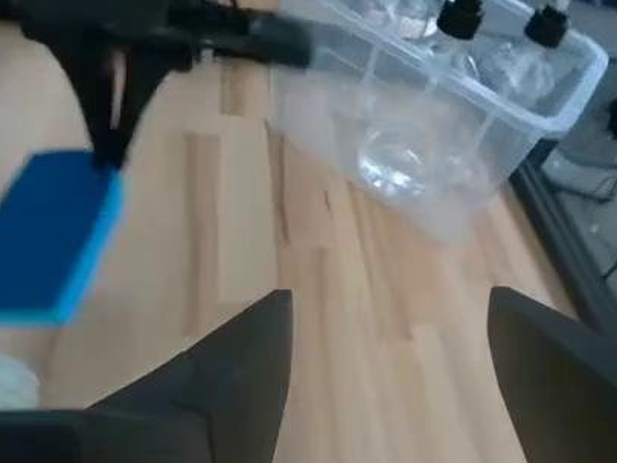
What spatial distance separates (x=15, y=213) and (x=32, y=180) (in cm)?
2.4

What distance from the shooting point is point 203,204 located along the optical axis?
39.7cm

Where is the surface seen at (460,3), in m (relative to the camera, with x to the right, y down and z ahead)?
(0.107, -0.160, 0.335)

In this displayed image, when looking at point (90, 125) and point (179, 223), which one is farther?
point (179, 223)

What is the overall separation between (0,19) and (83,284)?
39.4 centimetres

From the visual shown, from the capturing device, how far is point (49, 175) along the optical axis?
276mm

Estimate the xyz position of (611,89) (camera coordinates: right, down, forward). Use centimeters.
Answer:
(111.8, -52.5, 171.5)

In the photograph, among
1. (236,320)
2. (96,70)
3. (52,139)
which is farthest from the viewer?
(52,139)

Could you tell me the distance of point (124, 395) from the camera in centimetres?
6.4

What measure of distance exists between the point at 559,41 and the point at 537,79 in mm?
33

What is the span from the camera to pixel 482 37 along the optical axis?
37.1cm

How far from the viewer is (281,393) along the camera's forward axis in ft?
0.305

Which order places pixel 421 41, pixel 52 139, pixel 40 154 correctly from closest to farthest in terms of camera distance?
1. pixel 40 154
2. pixel 421 41
3. pixel 52 139

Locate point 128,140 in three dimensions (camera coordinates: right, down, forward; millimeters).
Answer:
(-93, -47, 265)

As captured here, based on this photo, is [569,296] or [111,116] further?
[569,296]

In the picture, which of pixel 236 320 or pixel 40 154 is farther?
pixel 40 154

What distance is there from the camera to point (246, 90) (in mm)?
505

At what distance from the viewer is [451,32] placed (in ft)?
1.133

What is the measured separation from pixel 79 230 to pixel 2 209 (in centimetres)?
5.2

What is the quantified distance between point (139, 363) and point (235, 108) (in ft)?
0.878

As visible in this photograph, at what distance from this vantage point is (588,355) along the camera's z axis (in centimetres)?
7.0

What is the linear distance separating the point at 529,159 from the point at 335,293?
0.328 meters

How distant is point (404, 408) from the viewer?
0.319 metres
